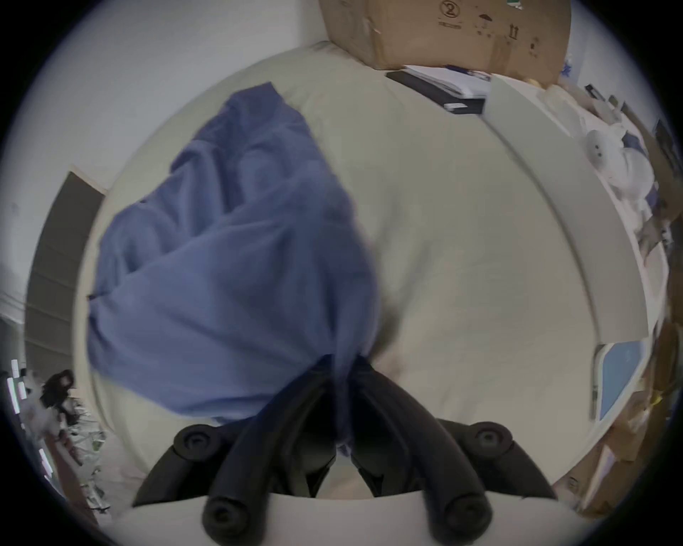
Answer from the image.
The distance from the camera to the spot at x=322, y=201 is 0.142 m.
From the viewpoint of this photo, the spot at x=498, y=372 is 0.091 m away.
The z-distance from the camera to the spot at x=467, y=279 is 0.113 m.
Relative to the camera, the spot at x=343, y=165 sits at a depth of 0.153 m.
The camera sees the spot at x=260, y=359 at a depth of 0.119 m.
Going straight from the spot at x=322, y=201 to the spot at x=244, y=257 covers 0.071 m.
